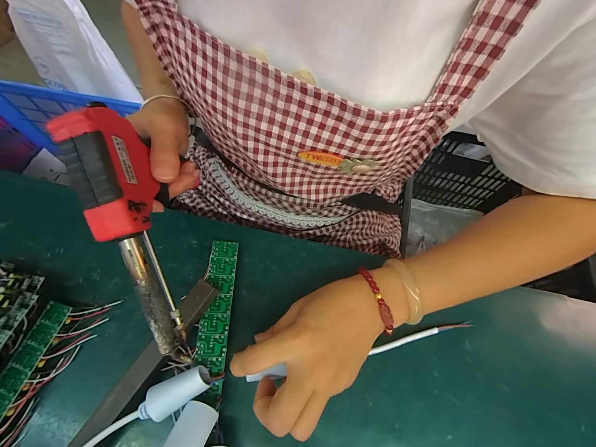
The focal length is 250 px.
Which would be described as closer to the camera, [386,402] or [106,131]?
[106,131]

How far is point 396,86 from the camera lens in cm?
17.7

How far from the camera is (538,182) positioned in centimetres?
23.3

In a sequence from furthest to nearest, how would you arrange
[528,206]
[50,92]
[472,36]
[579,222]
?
[50,92] → [528,206] → [579,222] → [472,36]

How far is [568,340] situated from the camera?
10.34 inches

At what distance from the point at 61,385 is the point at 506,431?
1.335 feet

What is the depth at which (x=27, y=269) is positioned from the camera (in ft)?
0.887

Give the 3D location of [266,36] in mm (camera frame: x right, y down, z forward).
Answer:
(-22, -129, 174)

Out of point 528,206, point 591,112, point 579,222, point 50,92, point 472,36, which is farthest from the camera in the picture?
point 50,92

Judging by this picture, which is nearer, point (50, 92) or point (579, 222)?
point (579, 222)

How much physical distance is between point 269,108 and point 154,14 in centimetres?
10.3

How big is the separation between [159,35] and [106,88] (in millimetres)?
837

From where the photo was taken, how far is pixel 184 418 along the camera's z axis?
0.195m

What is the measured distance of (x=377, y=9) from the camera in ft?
0.490

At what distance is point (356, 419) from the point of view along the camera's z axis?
22.7 centimetres

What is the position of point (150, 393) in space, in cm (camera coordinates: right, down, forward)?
(-11.6, 13.4, 19.9)

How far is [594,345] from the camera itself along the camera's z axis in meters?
0.258

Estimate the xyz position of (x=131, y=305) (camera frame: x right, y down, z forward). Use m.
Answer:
(-0.174, 0.086, 0.263)

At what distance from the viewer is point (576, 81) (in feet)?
0.554

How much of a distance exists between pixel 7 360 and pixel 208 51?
32.3 cm

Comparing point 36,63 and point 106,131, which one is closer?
point 106,131

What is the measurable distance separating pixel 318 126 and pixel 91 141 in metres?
0.153

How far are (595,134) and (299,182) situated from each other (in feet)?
0.764
